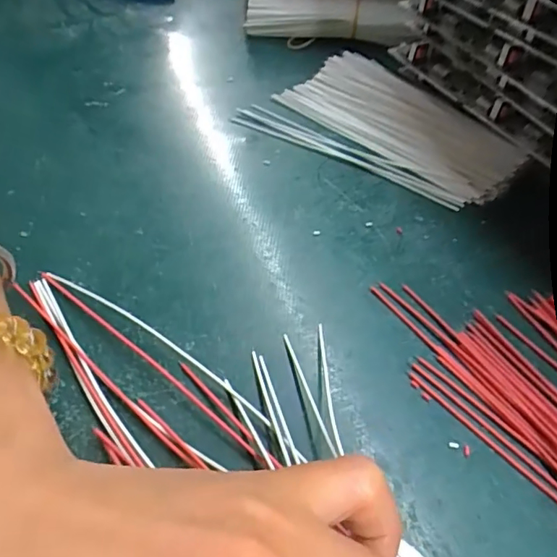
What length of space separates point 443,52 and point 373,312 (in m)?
0.18

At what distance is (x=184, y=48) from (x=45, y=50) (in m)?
0.10

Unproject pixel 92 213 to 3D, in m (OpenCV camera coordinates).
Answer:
(-0.090, -0.032, 0.246)

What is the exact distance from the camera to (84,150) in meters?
0.28

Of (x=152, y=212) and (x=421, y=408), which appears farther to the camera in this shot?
(x=152, y=212)

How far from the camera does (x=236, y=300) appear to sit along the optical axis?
0.21 m

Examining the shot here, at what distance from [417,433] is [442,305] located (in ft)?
0.20

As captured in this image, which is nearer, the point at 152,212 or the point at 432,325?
the point at 432,325

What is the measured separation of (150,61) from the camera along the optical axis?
33.4cm

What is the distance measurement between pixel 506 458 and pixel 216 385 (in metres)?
0.10

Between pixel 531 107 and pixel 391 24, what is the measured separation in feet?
0.36

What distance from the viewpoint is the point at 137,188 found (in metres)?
0.25

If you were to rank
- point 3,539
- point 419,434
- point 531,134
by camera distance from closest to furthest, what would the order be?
point 3,539
point 419,434
point 531,134

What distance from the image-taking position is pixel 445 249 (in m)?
0.23

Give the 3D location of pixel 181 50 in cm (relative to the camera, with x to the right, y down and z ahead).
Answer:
(-6.6, -15.3, 34.3)

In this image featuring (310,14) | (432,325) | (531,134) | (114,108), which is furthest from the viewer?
(310,14)

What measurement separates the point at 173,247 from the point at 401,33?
20.6 centimetres

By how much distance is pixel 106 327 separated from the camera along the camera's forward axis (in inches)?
7.86

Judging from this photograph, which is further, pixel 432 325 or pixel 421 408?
pixel 432 325

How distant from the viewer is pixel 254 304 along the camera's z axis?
0.21 metres

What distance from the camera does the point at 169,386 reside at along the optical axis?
0.18m

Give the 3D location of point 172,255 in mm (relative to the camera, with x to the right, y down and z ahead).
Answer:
(-47, -10, 226)

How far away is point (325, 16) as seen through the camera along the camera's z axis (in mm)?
335
